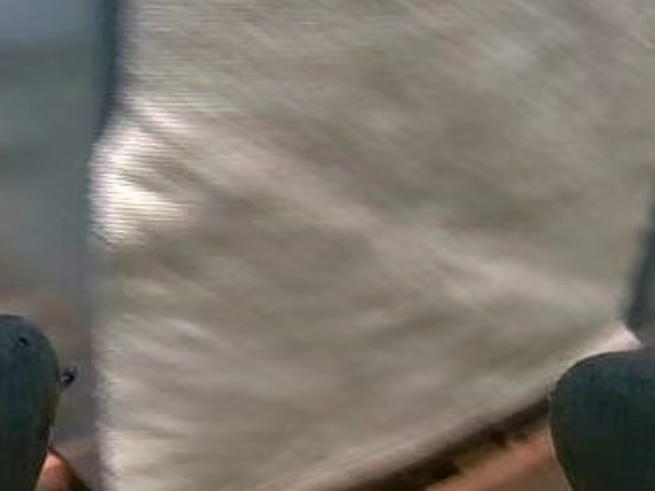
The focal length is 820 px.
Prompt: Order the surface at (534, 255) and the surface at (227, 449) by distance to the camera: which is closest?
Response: The surface at (227, 449).

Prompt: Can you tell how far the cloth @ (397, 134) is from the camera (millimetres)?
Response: 272 mm.

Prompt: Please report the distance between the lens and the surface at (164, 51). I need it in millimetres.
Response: 230 mm.

